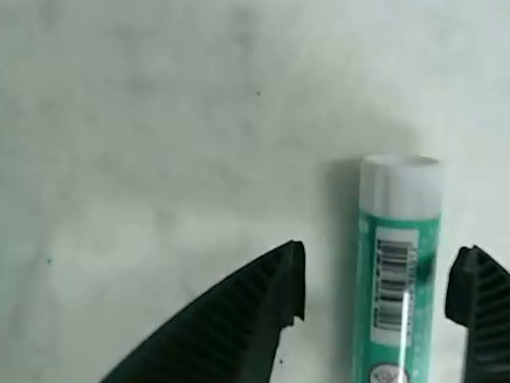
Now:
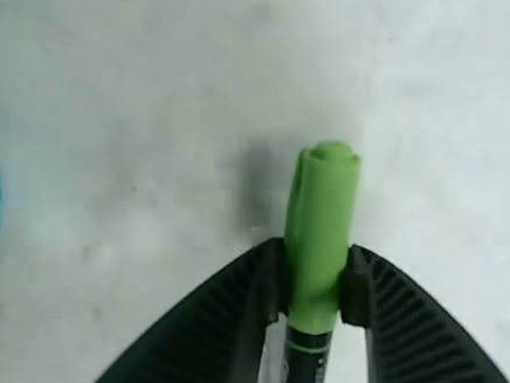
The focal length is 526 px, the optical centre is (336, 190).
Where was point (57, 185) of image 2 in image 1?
out of view
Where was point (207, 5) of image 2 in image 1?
[93, 86]
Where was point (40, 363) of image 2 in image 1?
out of view
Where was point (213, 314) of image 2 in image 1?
on the gripper
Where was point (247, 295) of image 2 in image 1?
on the gripper
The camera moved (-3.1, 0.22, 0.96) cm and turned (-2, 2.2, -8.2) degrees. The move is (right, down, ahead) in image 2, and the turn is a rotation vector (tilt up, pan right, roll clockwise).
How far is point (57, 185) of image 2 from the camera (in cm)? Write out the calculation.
Same point in image 1: out of view, so can't triangulate
Estimated depth: about 12.4 cm
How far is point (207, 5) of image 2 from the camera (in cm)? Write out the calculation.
Same point in image 1: (93, 86)
Lens distortion: small
Without the rotation = (93, 86) rotated by (2, -2.2, 8.2) degrees = (85, 29)
Shift in x = 85 - 207 = -122 px
Pixels from centre = 85 - 336 = -251 px
Depth = (focal length * move right - pixels from centre * move ahead) / shift = (526 * (-3.1) - (-251) * 0.96) / (-122) = (-1630.6 - (-240.96)) / (-122) = -1389.64 / (-122) = 11.4 cm
